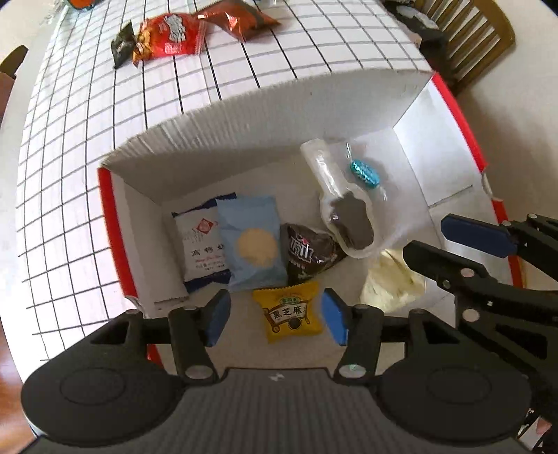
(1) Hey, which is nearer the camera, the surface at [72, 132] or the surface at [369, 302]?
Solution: the surface at [369, 302]
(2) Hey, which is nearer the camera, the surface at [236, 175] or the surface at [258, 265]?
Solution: the surface at [258, 265]
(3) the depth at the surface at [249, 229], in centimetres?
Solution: 22.3 cm
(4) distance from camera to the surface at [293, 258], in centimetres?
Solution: 22.4 cm
